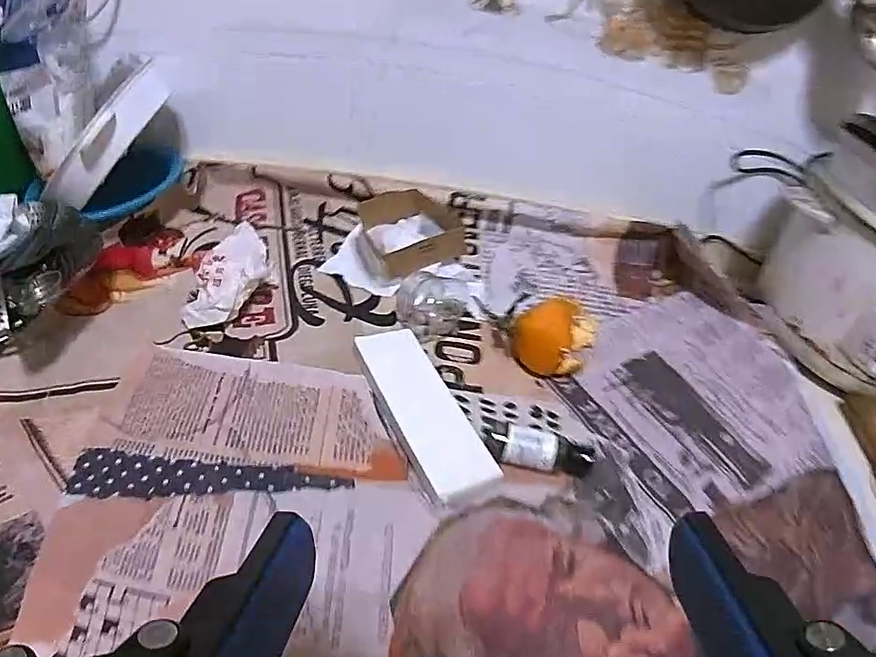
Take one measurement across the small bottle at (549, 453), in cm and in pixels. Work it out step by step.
Actual size ≈ 8.4 cm
Opposite edges: (478, 435), (592, 465)
Size in the image = √((592 - 478)² + (465 - 435)²) = 118 px
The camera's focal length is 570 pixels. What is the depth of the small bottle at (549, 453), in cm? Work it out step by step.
Distance from the camera = focal length · actual size / size in the image = 570 · 8.4 / 118 = 40.6 cm
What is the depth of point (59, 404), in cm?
33.0
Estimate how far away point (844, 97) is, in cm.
54.5
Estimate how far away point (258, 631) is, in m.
0.081
